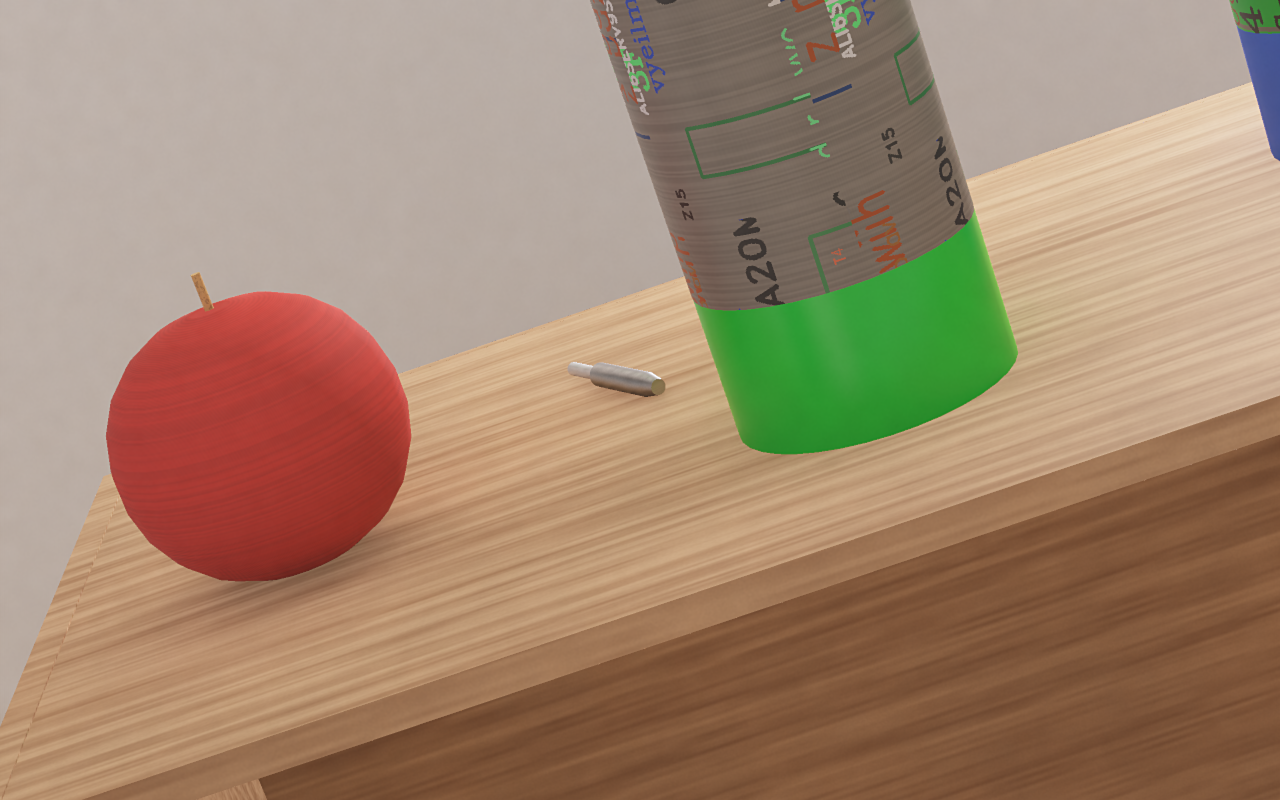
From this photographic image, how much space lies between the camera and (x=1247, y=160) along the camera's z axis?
32.02 inches

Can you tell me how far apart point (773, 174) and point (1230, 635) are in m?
0.34

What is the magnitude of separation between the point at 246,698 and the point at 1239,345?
0.831 ft

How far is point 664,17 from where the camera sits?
26.25 inches

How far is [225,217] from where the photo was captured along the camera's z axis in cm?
486.3

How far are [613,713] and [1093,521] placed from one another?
17.3cm

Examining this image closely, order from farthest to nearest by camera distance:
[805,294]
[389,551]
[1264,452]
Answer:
1. [1264,452]
2. [389,551]
3. [805,294]

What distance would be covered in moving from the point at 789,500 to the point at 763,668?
272mm

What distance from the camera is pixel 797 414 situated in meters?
0.70

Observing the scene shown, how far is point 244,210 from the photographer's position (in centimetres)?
488.9

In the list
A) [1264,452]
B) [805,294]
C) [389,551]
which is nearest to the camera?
[805,294]

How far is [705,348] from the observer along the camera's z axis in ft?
2.68

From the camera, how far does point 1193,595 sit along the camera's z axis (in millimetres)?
939

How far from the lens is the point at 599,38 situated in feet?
17.88

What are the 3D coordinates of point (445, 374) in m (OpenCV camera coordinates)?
(-0.062, -0.008, 0.885)

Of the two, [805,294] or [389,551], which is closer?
[805,294]

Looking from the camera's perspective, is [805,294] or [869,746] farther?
[869,746]

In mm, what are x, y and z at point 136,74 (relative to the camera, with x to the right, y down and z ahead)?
(-857, -554, 4742)

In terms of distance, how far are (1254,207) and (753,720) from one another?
10.66 inches

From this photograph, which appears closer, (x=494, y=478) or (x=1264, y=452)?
(x=494, y=478)

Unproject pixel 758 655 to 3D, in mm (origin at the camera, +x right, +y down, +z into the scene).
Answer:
(40, 86, 936)

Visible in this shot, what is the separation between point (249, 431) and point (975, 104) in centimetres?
447.6

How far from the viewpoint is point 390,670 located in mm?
655
